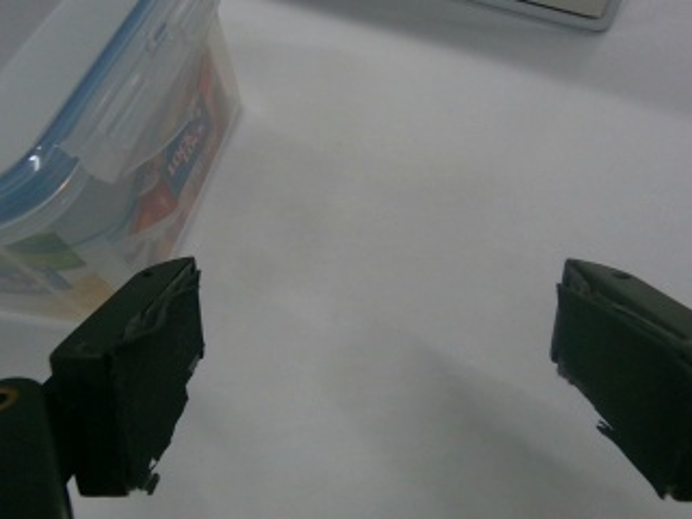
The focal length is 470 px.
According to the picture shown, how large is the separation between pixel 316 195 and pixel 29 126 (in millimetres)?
88

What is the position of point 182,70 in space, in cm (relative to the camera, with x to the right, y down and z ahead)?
(-5.1, -5.9, 14.6)

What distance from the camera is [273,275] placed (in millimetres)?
152

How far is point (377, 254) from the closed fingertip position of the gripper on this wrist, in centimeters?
4.3

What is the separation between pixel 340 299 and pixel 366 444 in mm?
43

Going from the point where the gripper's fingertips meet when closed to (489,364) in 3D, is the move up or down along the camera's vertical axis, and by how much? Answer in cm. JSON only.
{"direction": "down", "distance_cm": 2.3}

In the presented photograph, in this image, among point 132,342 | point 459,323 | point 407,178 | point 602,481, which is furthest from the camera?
point 407,178

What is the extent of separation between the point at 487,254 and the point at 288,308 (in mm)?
66

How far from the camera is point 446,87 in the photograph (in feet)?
0.64

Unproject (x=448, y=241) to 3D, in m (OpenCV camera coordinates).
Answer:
(0.034, -0.006, 0.156)

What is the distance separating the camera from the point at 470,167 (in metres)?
0.17

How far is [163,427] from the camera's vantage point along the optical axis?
0.255ft

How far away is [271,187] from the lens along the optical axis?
0.17 meters

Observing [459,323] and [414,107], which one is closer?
[459,323]

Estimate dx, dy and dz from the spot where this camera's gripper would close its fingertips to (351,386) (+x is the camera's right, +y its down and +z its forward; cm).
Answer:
(-0.5, 2.9, 2.1)

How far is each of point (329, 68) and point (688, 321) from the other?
0.566 feet

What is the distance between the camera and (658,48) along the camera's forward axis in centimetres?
19.9

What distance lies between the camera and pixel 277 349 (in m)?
0.14

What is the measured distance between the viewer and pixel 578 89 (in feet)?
0.62

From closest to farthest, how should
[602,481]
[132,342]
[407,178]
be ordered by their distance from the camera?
[132,342]
[602,481]
[407,178]

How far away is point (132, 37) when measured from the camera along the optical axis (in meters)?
0.13

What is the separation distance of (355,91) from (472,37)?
0.06 metres

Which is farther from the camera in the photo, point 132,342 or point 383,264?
point 383,264

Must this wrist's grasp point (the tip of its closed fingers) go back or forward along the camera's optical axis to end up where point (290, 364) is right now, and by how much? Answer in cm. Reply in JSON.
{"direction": "forward", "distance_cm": 2.5}

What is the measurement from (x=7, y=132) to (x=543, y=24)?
0.21 metres

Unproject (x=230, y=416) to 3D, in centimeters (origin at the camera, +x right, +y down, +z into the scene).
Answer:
(-3.2, 4.4, 13.1)

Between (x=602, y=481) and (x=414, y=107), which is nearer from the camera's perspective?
(x=602, y=481)
